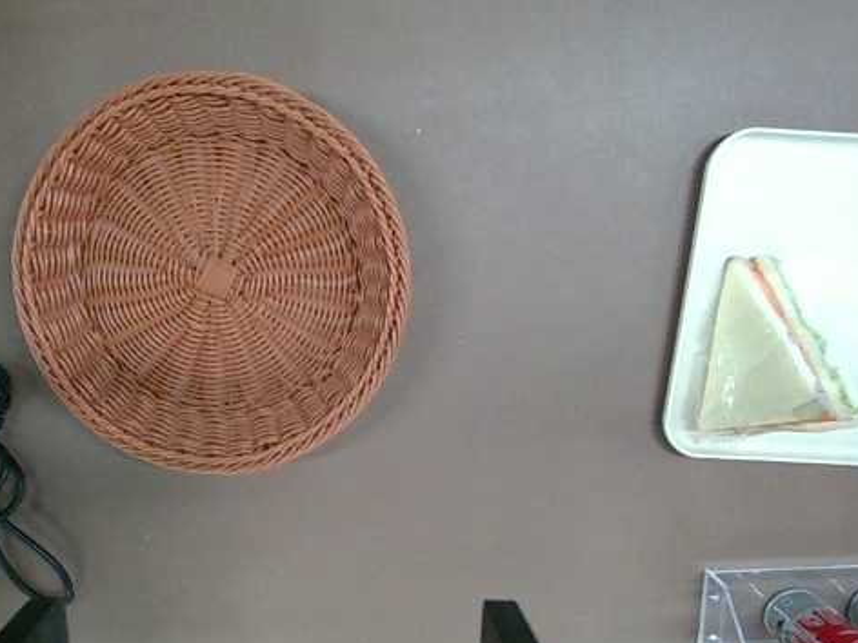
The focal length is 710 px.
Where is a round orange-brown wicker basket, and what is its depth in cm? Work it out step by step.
Location: (211, 280)
Edge pixels: (211, 73), (211, 471)
Apparent size = 471 - 73 = 398 px
Physical size: about 28.9 cm
Distance from the camera = focal length * physical size / apparent size = 710 * 28.9 / 398 = 51.6 cm
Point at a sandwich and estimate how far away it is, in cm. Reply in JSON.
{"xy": [773, 380], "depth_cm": 51.1}
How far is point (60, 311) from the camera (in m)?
0.544
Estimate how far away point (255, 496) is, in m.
0.615
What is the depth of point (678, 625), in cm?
64.3
